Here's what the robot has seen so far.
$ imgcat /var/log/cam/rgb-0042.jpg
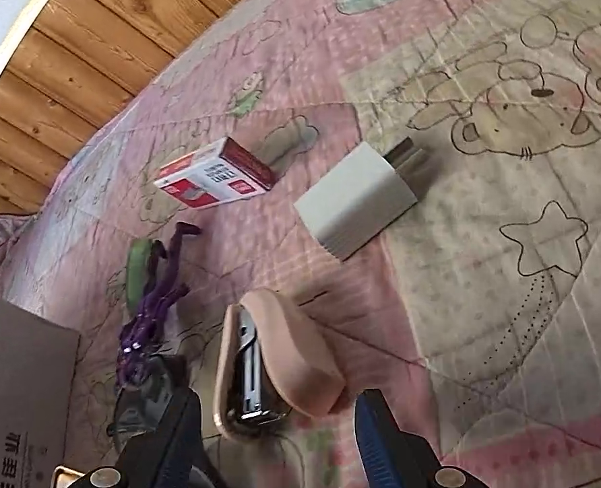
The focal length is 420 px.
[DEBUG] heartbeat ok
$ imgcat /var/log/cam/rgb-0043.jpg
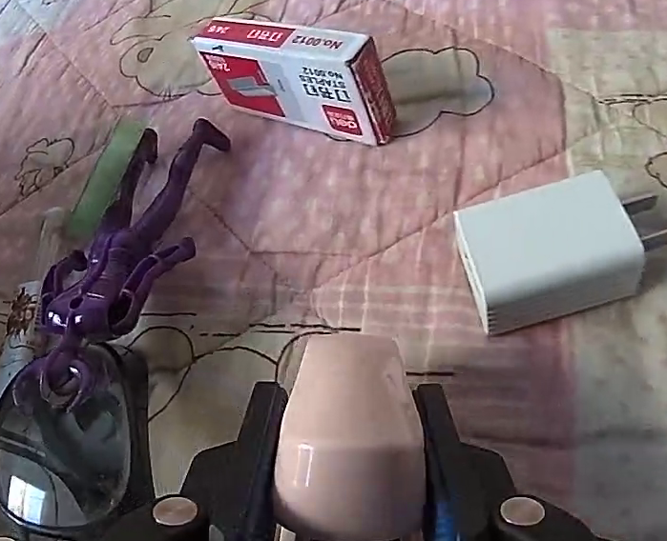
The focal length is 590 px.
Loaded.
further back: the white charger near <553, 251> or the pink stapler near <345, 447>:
the white charger
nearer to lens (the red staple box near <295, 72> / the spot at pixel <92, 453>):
the spot at pixel <92, 453>
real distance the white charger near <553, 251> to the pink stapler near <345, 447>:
3.0 inches
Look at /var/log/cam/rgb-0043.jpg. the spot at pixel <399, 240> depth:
6.7 inches
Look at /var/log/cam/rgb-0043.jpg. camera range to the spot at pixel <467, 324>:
5.9 inches
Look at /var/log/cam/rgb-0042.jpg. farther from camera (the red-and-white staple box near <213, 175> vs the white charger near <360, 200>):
the red-and-white staple box
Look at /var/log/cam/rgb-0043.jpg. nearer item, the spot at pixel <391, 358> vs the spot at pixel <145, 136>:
the spot at pixel <391, 358>
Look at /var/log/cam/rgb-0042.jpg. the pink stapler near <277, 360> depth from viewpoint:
5.5 inches
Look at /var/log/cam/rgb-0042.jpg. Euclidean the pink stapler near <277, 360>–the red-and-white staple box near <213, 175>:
4.9 inches
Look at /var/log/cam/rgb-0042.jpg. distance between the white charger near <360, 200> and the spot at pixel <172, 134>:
11.1 inches
